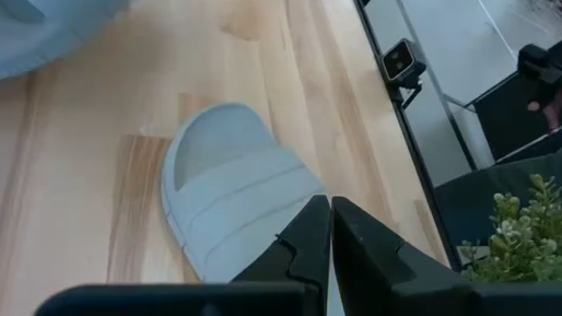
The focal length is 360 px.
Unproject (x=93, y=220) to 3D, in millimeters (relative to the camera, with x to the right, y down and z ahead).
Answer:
(-109, 36, 211)

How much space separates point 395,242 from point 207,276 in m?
0.170

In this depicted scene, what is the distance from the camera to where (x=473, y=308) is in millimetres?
34

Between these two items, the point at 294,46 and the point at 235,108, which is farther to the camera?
the point at 294,46

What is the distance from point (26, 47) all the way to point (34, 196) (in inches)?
3.18

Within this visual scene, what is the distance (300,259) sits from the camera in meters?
0.066

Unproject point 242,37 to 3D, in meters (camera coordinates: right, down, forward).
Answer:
(-0.036, -0.111, 0.327)

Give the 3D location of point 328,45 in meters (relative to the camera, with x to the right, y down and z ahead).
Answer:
(0.053, -0.124, 0.385)

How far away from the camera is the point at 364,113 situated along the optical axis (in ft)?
1.213

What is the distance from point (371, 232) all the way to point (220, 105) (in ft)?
0.723

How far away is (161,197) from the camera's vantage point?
0.771 ft

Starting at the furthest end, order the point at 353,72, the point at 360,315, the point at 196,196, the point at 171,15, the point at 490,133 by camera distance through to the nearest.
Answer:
1. the point at 490,133
2. the point at 353,72
3. the point at 171,15
4. the point at 196,196
5. the point at 360,315

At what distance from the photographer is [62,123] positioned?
0.735 ft

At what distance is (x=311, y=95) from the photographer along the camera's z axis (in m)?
0.341

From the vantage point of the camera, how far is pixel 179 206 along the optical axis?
23.1 cm

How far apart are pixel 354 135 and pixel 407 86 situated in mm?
129

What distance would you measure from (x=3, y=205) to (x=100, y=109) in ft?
0.253

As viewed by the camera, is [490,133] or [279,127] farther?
[490,133]

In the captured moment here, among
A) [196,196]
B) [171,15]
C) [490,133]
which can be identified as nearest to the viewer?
[196,196]

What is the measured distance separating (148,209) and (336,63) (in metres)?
0.247

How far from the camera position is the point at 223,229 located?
0.228 meters

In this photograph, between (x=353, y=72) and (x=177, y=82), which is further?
(x=353, y=72)

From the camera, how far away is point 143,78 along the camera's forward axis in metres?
0.262
